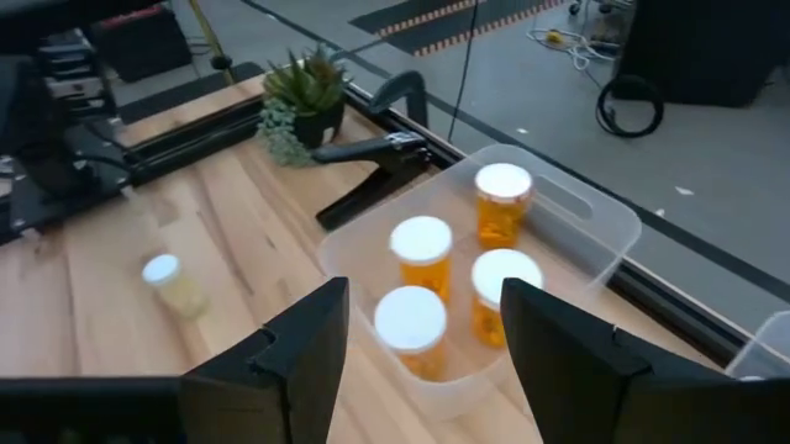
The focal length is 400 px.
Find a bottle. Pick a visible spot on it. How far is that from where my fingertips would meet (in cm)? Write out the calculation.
Where the fingertips would meet: pixel (433, 293), depth: about 10.9 cm
Bottle: pixel (503, 179), depth: about 33.3 cm
Forward = object depth - fingertip depth = 33.3 - 10.9 = 22.4 cm
Right of the fingertips: about 8.0 cm
Down from the fingertips: about -5.7 cm
Total distance = sqrt(forward^2 + right^2 + down^2) = sqrt(22.4^2 + 8.0^2 + (-5.7)^2) = 24.5 cm
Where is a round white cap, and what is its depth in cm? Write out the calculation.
Pixel: (421, 238)
Opposite edges: (390, 240), (451, 240)
Size in the image = 451 - 390 = 61 px
Actual size: about 4.4 cm
Distance = focal length * actual size / size in the image = 400 * 4.4 / 61 = 28.9 cm
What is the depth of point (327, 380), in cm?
8.2
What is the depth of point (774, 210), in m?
1.42
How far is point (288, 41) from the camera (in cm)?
312.2
